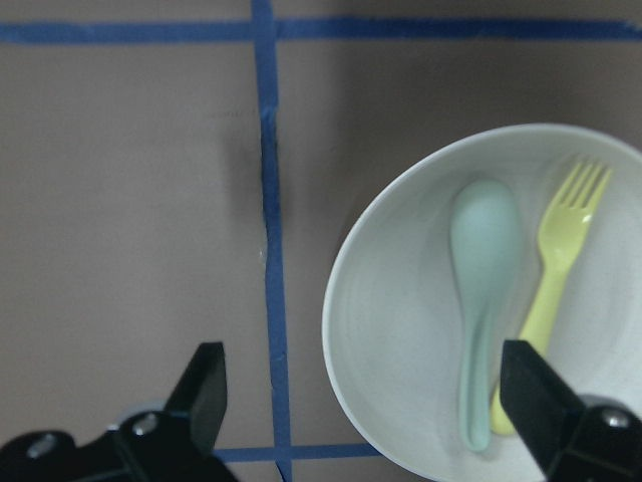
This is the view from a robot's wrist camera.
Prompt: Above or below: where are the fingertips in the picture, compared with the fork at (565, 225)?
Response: Below

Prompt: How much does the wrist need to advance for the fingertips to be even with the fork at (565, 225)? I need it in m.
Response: Approx. 0.091 metres

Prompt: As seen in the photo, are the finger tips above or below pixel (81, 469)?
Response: Above

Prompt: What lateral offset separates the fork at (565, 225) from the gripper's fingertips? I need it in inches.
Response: Right 4.2 inches

